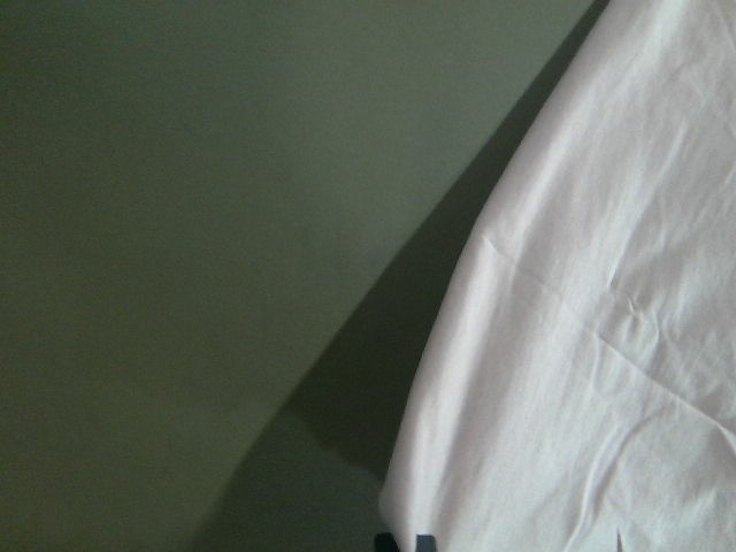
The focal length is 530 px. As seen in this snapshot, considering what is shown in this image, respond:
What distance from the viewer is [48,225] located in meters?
0.192

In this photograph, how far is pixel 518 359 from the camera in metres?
0.212

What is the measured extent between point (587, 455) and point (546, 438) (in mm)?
19

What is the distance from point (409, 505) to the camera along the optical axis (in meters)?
0.163

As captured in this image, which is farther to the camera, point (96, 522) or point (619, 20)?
point (619, 20)

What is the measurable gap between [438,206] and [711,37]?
0.145 metres

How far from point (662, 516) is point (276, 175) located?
0.208 m

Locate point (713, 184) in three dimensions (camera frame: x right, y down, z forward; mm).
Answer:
(148, -41, 229)

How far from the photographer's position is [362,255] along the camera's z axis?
0.207 metres

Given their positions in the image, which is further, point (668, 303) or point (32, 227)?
point (668, 303)

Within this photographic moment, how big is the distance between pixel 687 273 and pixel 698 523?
104 millimetres

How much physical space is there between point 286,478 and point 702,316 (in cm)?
18.3

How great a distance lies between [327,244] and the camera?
206mm

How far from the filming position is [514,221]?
0.707 ft

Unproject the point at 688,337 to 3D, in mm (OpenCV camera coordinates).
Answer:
(134, 24, 224)

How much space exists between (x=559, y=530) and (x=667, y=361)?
8.2cm

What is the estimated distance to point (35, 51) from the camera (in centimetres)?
19.3

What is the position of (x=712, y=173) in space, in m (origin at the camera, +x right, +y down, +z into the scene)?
(0.148, -0.046, 0.229)

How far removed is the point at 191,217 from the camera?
0.653 feet

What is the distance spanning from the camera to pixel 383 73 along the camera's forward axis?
0.211 meters

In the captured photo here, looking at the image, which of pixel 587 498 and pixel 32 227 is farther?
pixel 587 498
